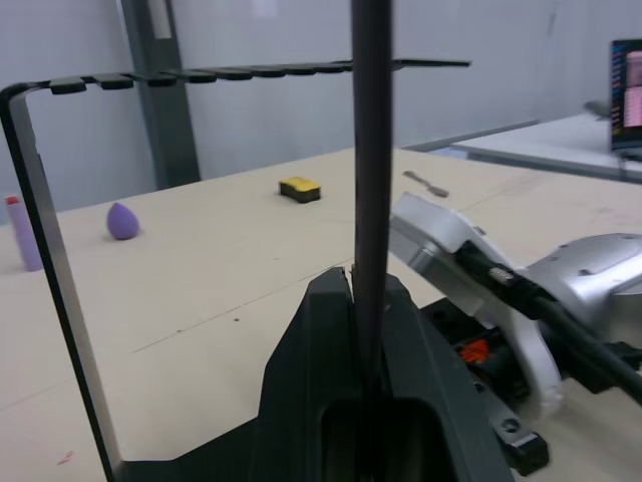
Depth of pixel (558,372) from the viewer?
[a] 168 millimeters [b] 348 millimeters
a

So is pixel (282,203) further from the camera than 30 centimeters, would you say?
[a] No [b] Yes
b

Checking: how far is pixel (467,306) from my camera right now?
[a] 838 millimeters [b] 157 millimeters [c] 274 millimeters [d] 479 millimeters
b

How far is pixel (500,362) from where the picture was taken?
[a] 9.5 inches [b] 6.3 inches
b

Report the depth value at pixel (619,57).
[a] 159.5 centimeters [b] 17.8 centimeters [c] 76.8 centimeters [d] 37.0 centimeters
c

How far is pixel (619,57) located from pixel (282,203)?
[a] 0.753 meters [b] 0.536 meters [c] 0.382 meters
a

